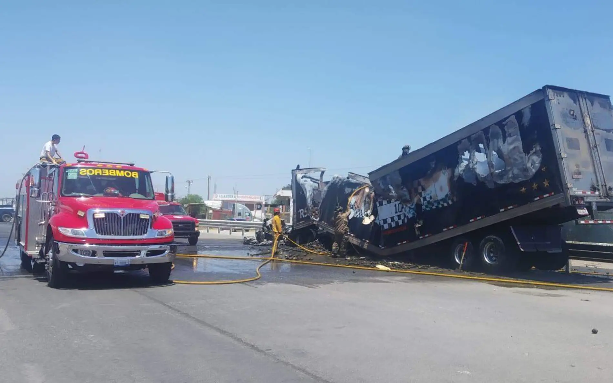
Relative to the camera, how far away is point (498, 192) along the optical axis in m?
12.7

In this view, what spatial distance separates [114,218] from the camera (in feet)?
30.6

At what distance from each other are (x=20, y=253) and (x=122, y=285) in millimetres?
5580

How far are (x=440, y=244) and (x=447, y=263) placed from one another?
0.80m

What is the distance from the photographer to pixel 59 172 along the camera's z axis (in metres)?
10.4

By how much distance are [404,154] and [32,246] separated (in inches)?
406

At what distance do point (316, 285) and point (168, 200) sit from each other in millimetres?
3769

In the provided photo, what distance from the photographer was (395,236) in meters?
15.7

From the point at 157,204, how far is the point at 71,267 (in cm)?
218

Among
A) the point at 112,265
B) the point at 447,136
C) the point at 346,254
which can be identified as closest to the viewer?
the point at 112,265

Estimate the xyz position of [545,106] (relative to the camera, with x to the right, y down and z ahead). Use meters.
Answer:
(5.26, -1.88, 11.59)

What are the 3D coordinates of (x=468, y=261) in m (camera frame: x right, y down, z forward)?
(4.27, 1.85, 13.89)

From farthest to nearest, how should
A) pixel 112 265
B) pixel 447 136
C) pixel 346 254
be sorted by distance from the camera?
pixel 346 254
pixel 447 136
pixel 112 265

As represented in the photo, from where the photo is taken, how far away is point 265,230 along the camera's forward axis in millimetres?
22250

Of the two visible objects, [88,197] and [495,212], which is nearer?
[88,197]

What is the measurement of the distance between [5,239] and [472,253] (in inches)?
768

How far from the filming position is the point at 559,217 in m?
12.7

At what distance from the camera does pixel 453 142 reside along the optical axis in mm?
13773

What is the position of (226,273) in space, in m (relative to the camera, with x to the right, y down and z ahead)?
(-1.85, 1.91, 12.23)

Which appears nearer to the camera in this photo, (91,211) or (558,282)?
(91,211)

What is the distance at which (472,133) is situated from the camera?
43.5ft

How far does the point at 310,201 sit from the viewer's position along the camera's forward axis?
1991cm

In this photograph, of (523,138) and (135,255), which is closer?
(135,255)
